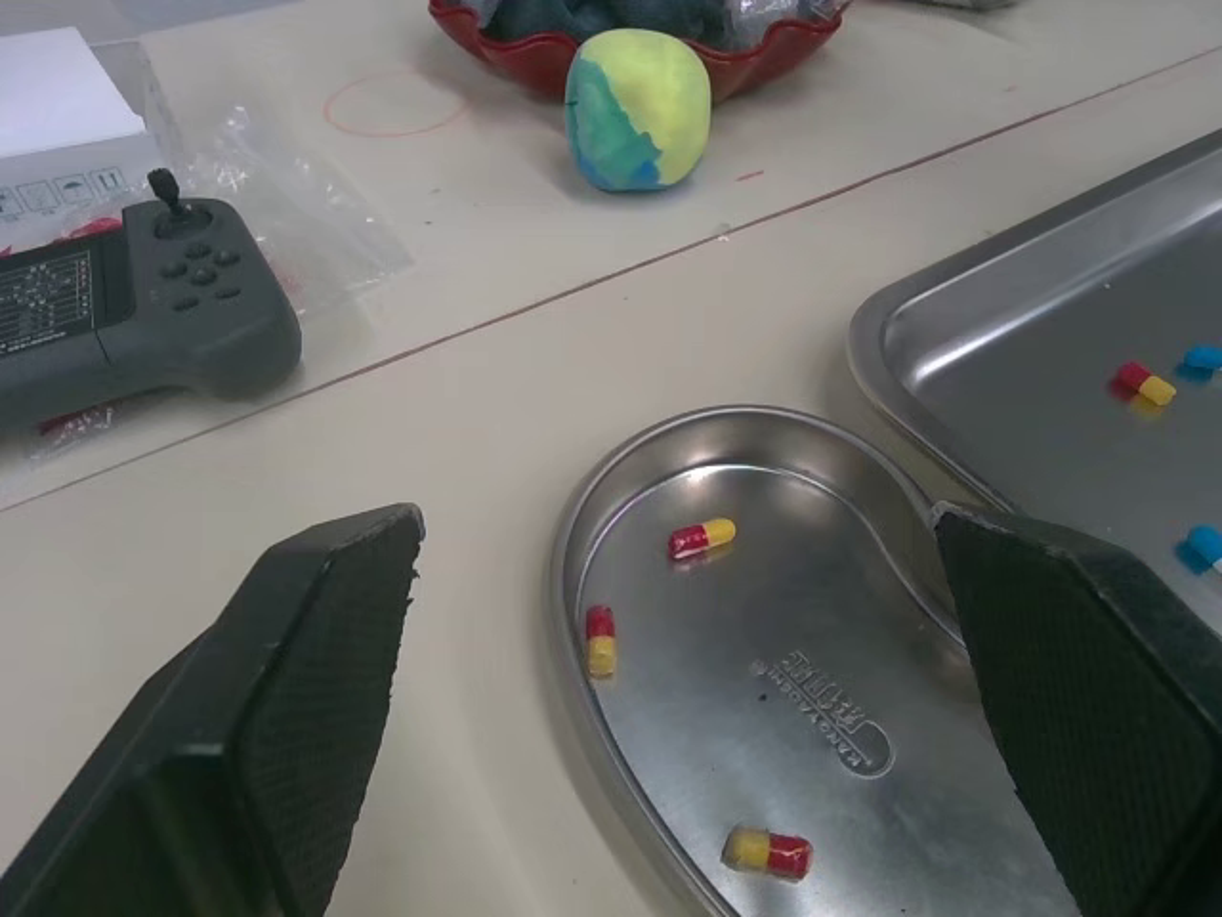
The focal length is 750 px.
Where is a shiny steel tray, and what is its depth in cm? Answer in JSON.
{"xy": [791, 692], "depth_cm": 19.5}
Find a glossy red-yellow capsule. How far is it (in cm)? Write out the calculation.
Position in the image: (600, 621)
Opposite edges: (601, 606), (601, 677)
Span in pixels = 677 - 606 = 71 px
Actual span ≈ 1.9 cm
Depth = focal length · actual span / span in pixels = 750 · 1.9 / 71 = 20.1 cm
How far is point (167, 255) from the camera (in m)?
0.255
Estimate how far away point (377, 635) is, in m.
0.085
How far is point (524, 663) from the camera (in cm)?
19.7
